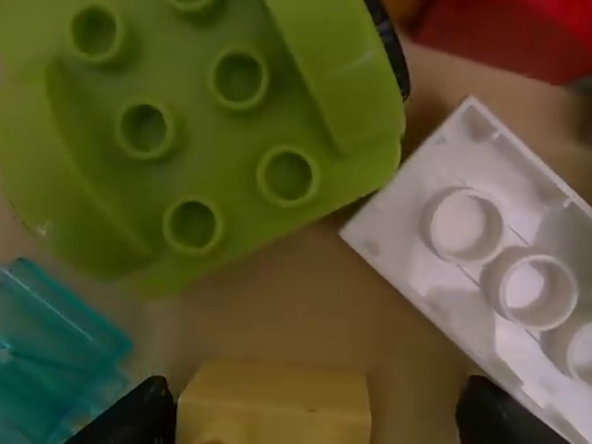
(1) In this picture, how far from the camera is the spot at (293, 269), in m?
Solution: Its depth is about 0.099 m.
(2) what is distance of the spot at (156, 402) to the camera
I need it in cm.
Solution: 8.5 cm or so.
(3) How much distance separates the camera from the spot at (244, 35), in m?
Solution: Roughly 0.074 m from the viewpoint.
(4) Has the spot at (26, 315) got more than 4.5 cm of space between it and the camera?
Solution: yep
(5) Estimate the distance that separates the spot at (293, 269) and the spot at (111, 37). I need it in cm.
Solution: Looks like 5.2 cm.
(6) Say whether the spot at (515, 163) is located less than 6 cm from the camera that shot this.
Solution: nope
